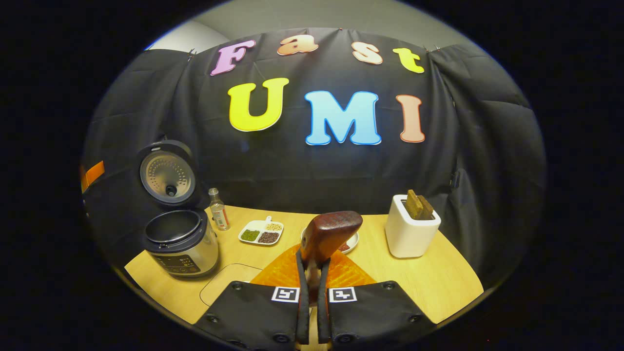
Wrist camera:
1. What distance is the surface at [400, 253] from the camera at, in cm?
37.7 centimeters
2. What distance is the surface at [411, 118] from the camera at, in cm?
70.0 centimeters
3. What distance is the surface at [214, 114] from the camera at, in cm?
71.4 centimeters
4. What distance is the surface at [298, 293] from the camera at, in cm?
6.2 centimeters
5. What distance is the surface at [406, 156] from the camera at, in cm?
75.2 centimeters
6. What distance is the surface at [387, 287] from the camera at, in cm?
6.2 centimeters
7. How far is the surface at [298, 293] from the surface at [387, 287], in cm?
5.0 centimeters
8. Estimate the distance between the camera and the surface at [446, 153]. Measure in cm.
74.2 centimeters
